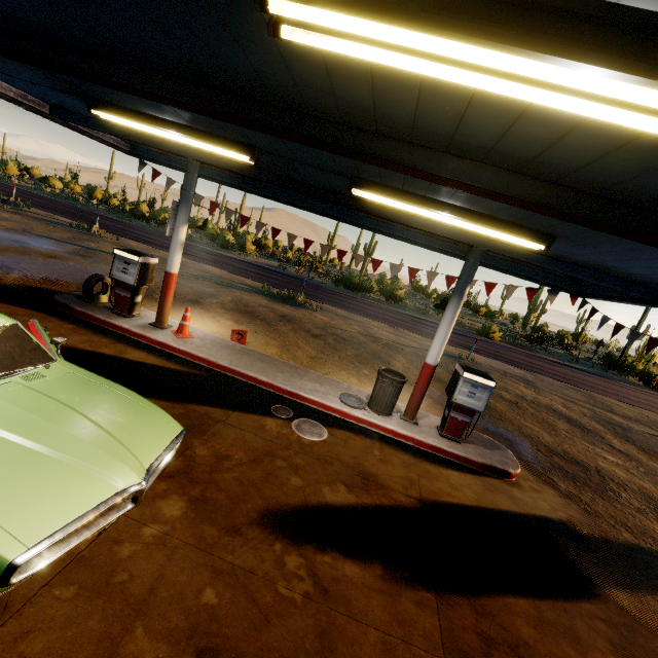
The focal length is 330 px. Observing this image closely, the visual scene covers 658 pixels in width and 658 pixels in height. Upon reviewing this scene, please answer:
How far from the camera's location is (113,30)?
108 inches

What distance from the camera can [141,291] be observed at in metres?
7.98

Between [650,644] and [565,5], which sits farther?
[650,644]

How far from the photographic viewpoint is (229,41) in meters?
2.33

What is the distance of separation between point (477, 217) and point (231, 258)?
23878 mm

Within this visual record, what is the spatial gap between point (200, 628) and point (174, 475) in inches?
68.1

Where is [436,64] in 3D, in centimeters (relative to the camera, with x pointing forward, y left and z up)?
(158, -52, 127)

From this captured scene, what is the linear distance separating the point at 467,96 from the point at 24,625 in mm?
4709

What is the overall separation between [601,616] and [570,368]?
22755 millimetres

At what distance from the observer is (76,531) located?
8.14 ft

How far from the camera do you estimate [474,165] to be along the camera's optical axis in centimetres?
298

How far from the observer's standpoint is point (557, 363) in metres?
23.4

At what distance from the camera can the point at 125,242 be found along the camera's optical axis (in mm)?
18469

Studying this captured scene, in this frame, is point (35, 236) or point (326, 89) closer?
point (326, 89)

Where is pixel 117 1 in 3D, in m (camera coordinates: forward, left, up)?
(2.28, 1.47, 2.27)

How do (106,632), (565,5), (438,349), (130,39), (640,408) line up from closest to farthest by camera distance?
(565,5) → (106,632) → (130,39) → (438,349) → (640,408)

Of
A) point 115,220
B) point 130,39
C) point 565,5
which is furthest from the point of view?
point 115,220

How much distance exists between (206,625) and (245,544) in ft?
2.61

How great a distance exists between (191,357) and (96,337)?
1.93 m

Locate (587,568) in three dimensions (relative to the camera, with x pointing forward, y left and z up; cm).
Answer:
(481, -378, -349)

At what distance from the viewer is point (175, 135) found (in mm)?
5316

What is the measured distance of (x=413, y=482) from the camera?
547cm

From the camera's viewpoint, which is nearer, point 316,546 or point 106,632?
point 106,632
